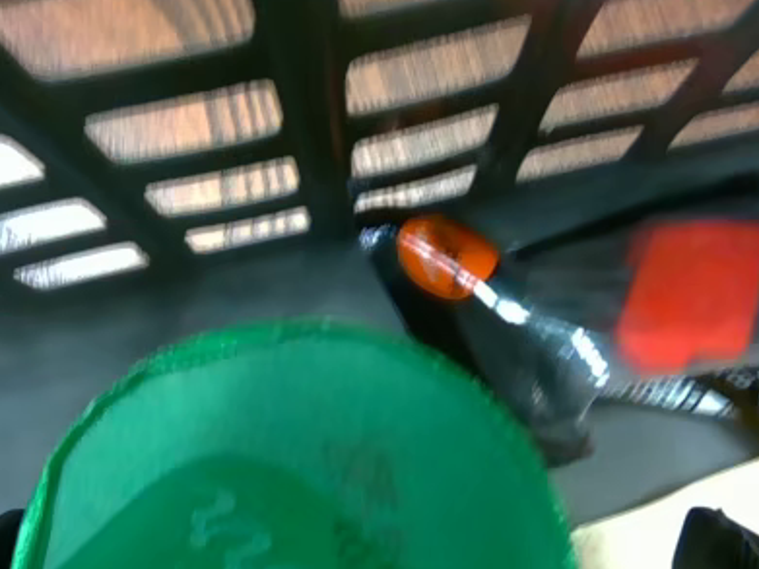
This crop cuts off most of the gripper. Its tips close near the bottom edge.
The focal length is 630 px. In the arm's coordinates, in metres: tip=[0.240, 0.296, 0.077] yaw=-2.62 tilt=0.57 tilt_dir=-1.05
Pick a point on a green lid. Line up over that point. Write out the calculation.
Green lid: at (294, 517)
Spot straight below the gripper: (356, 545)
Error right in the picture ≈ -0.006 m
Error up in the picture ≈ 0.009 m
Picture right, in the arm's axes = (cos(yaw), sin(yaw)) = (cos(-2.62), sin(-2.62)) = (-0.867, -0.498)
Picture up, in the arm's axes = (-sin(yaw), cos(yaw)) = (0.498, -0.867)
Move = error right * picture right + error up * picture up = -0.006 * (-0.867, -0.498) + 0.009 * (0.498, -0.867) = (0.010, -0.005) m
New position = tip + move = (0.240, 0.296) + (0.010, -0.005) = (0.250, 0.291) m
Length of the move = sqrt(0.010^2 + (-0.005)^2) = 0.011 m
Lined up to begin with (within 0.02 m)? 0.011 < 0.02, so yes
